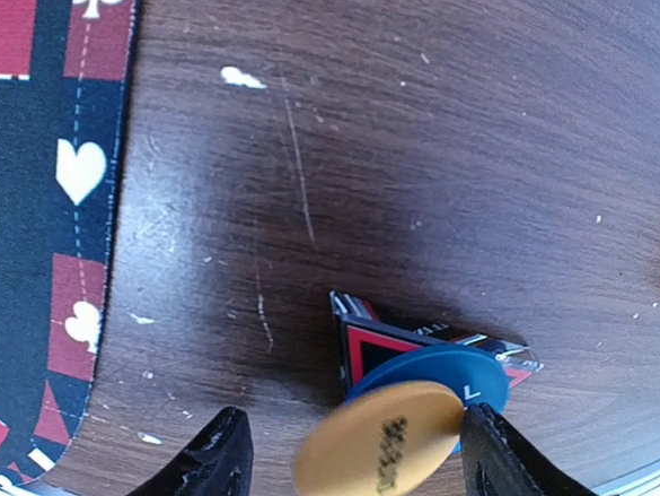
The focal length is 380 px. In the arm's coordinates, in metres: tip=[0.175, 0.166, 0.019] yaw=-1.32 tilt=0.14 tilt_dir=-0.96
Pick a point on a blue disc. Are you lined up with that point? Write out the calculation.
Blue disc: pixel (464, 374)
Where the gripper would land: (356, 427)
Offset right in the image ≈ 0.027 m
Offset up in the image ≈ 0.016 m
Image right, in the arm's axes = (cos(yaw), sin(yaw)) = (cos(-1.32), sin(-1.32)) = (0.248, -0.969)
Image up, in the arm's axes = (-sin(yaw), cos(yaw)) = (0.969, 0.248)
Move = offset right * image right + offset up * image up = 0.027 * (0.248, -0.969) + 0.016 * (0.969, 0.248) = (0.022, -0.022) m
Goal = tip + move = (0.175, 0.166) + (0.022, -0.022) = (0.197, 0.144) m
Distance to move = sqrt(0.022^2 + (-0.022)^2) = 0.031 m
Lined up (within 0.02 m)? 0.031 >= 0.02, so no
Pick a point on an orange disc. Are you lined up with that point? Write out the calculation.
Orange disc: pixel (379, 442)
Where the gripper would land: (356, 427)
Offset right in the image ≈ 0.004 m
Offset up in the image ≈ 0.006 m (measured parallel to the ground, though from here the point appears below the landing spot)
Image right, in the arm's axes = (cos(yaw), sin(yaw)) = (cos(-1.32), sin(-1.32)) = (0.248, -0.969)
Image up, in the arm's axes = (-sin(yaw), cos(yaw)) = (0.969, 0.248)
Move = offset right * image right + offset up * image up = 0.004 * (0.248, -0.969) + 0.006 * (0.969, 0.248) = (0.007, -0.002) m
Goal = tip + move = (0.175, 0.166) + (0.007, -0.002) = (0.182, 0.164) m
Distance to move = sqrt(0.007^2 + (-0.002)^2) = 0.007 m
Lined up (within 0.02 m)? 0.007 < 0.02, so yes
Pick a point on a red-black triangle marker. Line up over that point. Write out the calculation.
Red-black triangle marker: pixel (374, 349)
Where the gripper would land: (356, 427)
Offset right in the image ≈ 0.004 m
Offset up in the image ≈ 0.025 m
Image right, in the arm's axes = (cos(yaw), sin(yaw)) = (cos(-1.32), sin(-1.32)) = (0.248, -0.969)
Image up, in the arm's axes = (-sin(yaw), cos(yaw)) = (0.969, 0.248)
Move = offset right * image right + offset up * image up = 0.004 * (0.248, -0.969) + 0.025 * (0.969, 0.248) = (0.025, 0.002) m
Goal = tip + move = (0.175, 0.166) + (0.025, 0.002) = (0.200, 0.168) m
Distance to move = sqrt(0.025^2 + 0.002^2) = 0.025 m
Lined up before moving (within 0.02 m)? 0.025 >= 0.02, so no
